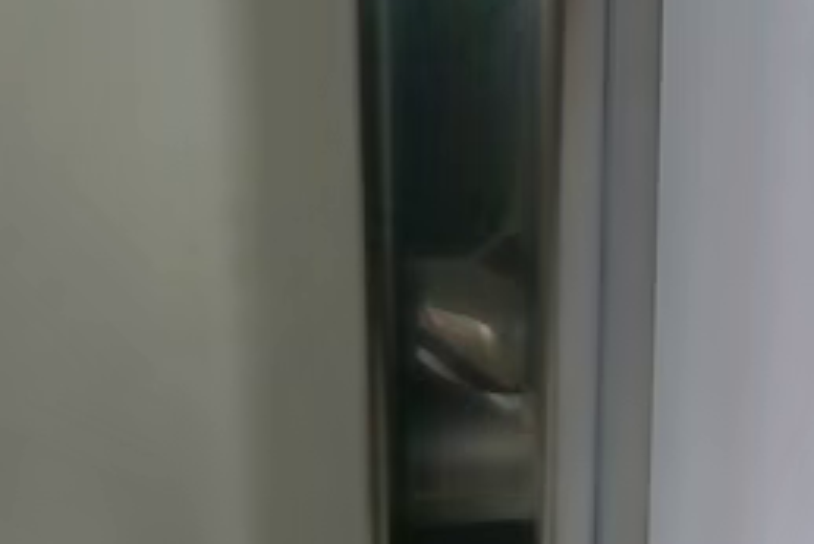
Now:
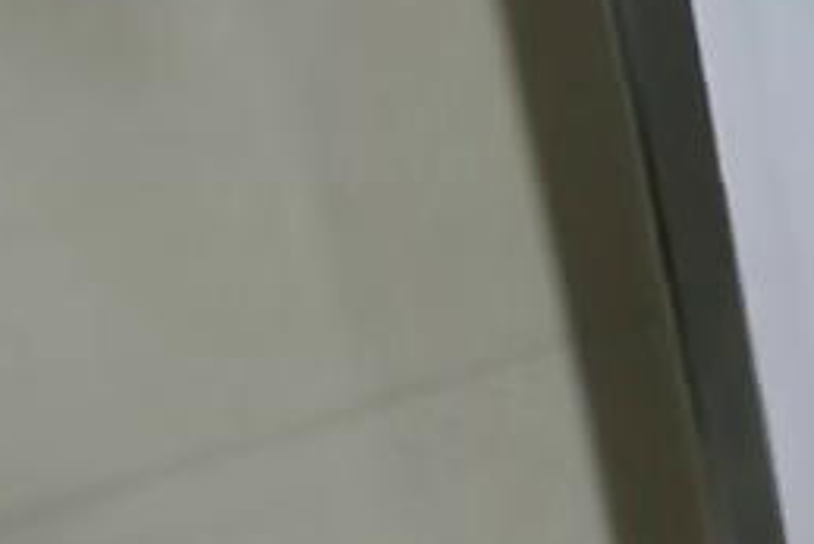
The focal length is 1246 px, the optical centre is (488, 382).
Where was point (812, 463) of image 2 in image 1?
out of view
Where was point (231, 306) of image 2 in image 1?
out of view
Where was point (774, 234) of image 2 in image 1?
out of view
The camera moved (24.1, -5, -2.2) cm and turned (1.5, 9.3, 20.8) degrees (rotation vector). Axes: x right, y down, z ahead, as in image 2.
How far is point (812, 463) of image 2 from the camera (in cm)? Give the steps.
Match in image 1: out of view, so can't triangulate
Estimated depth ≈ 22.4 cm
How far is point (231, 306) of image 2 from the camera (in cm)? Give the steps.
Match in image 1: out of view, so can't triangulate
Estimated depth ≈ 18.6 cm
